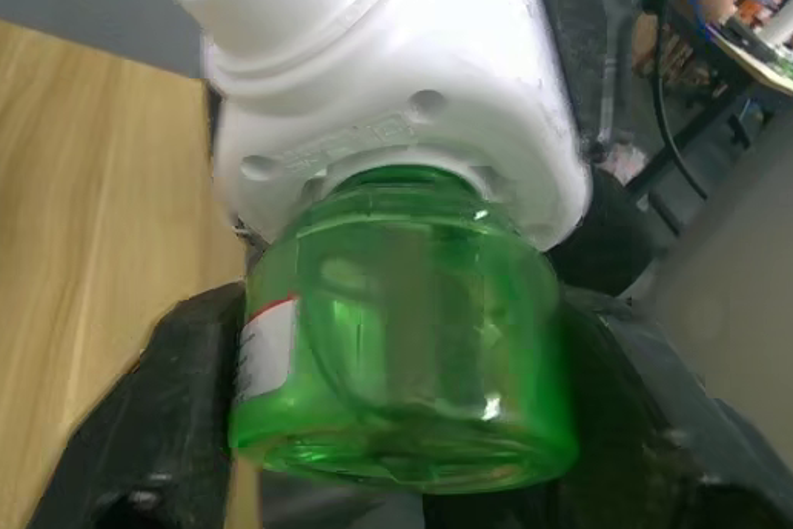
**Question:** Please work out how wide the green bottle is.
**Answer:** Close to 39 mm.

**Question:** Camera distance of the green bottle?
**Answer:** Approximately 65 mm.

